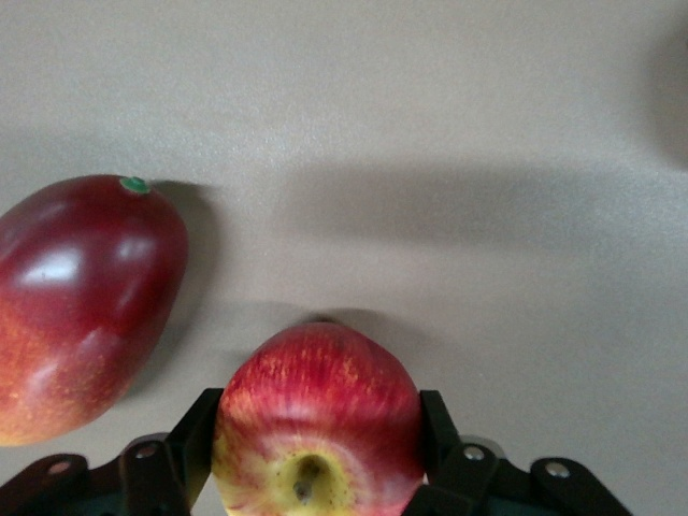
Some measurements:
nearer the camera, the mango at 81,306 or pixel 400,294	The mango at 81,306.
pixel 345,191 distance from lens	170mm.
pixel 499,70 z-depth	157mm.
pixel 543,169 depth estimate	163mm.
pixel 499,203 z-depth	167mm.
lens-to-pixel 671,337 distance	172mm.
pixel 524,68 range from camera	156mm.
